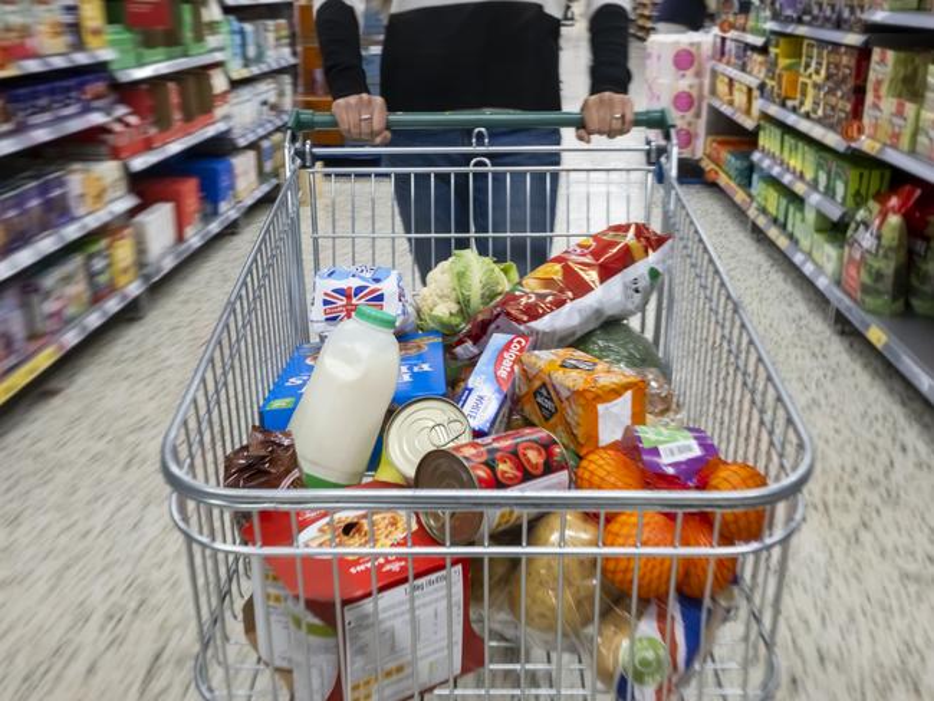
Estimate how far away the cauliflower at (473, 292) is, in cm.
160.1
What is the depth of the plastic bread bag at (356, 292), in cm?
155.0
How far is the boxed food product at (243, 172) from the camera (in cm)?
504.3
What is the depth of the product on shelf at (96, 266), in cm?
330.3
